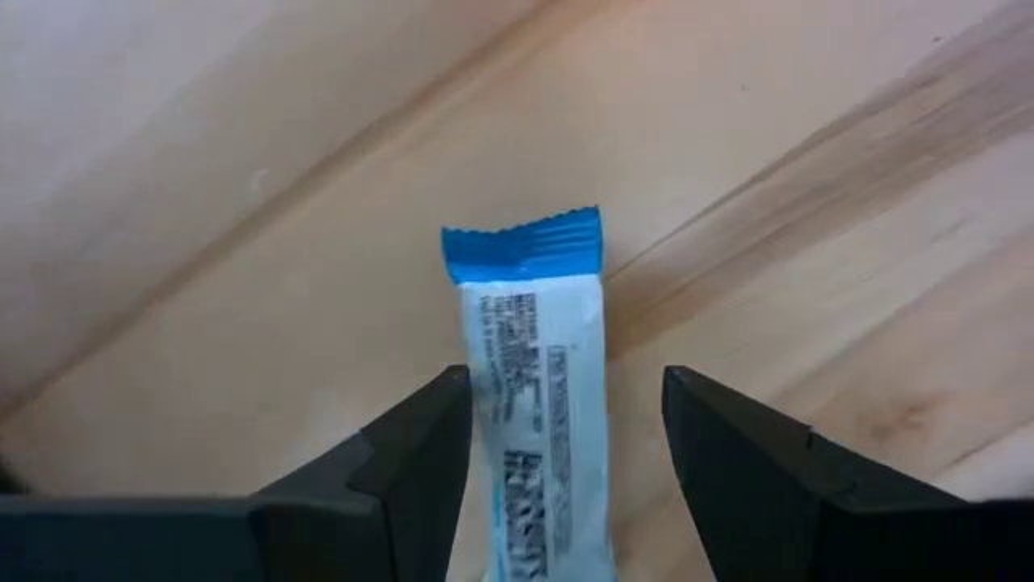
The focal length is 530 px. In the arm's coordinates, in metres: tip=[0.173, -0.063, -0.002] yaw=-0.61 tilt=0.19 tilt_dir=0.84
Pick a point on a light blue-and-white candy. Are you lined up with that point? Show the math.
Light blue-and-white candy: at (533, 406)
Spot straight below the gripper: (569, 387)
Gap right in the picture ≈ -0.008 m
Gap up in the picture ≈ -0.003 m
Picture right, in the arm's axes = (cos(yaw), sin(yaw)) = (cos(-0.61), sin(-0.61)) = (0.820, -0.573)
Picture up, in the arm's axes = (-sin(yaw), cos(yaw)) = (0.573, 0.820)
Move = gap right × picture right + gap up × picture up = -0.008 × (0.820, -0.573) + (-0.003) × (0.573, 0.820) = (-0.008, 0.002) m
New position = tip + move = (0.173, -0.063) + (-0.008, 0.002) = (0.165, -0.061) m
Length of the move = √((-0.008)² + 0.002²) = 0.008 m
Lined up (within 0.02 m)? 0.008 < 0.02, so yes
